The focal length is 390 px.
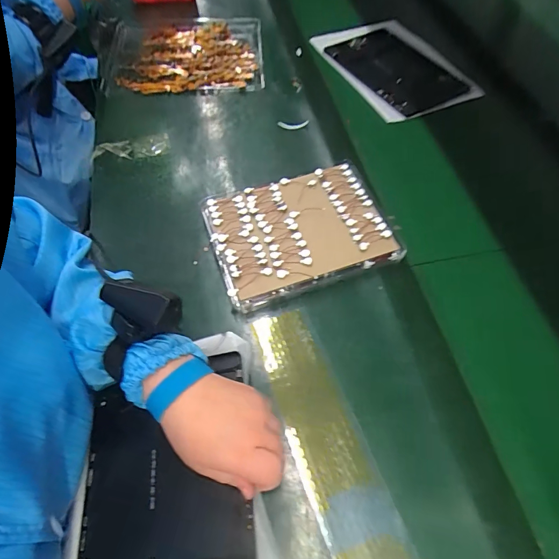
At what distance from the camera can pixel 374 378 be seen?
1.351ft

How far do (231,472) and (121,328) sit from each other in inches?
5.76

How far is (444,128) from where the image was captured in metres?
0.692

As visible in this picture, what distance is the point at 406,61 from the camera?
0.715m

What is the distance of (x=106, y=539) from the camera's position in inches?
13.04

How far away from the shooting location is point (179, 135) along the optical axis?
58.3 cm

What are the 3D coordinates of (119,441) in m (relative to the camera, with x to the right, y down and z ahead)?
(-0.152, 0.153, 0.368)

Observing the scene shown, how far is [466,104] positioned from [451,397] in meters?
0.524

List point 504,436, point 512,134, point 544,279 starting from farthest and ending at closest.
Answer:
1. point 512,134
2. point 544,279
3. point 504,436

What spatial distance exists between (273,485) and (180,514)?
8.8 cm

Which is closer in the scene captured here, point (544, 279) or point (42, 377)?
point (42, 377)

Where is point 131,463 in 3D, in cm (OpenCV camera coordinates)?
(-13.6, 16.9, 35.7)

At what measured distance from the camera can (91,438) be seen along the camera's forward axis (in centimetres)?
36.9

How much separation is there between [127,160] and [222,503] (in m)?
0.485

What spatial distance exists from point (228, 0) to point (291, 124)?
0.464 m

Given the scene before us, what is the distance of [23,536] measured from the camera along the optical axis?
9.87 inches

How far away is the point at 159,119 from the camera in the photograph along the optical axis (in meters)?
0.609

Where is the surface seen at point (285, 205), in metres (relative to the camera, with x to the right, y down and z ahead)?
(0.008, -0.096, 0.501)

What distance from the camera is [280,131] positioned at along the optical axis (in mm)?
626

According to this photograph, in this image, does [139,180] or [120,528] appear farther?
[139,180]

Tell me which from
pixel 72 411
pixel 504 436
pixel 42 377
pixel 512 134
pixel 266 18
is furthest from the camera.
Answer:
pixel 266 18

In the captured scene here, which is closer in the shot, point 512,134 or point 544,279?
point 544,279

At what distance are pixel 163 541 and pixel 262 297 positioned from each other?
0.244 meters
